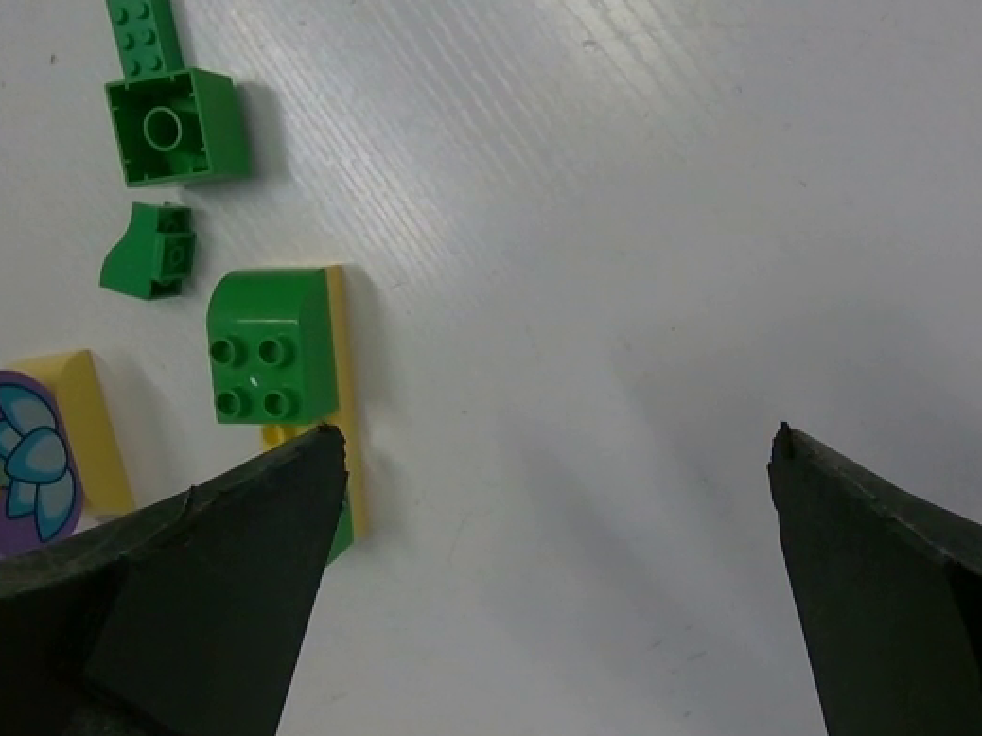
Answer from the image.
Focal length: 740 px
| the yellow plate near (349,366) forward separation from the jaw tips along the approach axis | 77 mm |
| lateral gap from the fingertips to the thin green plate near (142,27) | 136 mm left |
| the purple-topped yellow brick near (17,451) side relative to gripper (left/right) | left |
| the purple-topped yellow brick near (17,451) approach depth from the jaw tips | 45 mm |
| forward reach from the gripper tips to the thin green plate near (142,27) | 147 mm |
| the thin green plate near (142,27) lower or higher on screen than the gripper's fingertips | higher |
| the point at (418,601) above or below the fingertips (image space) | below |
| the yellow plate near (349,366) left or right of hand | left |
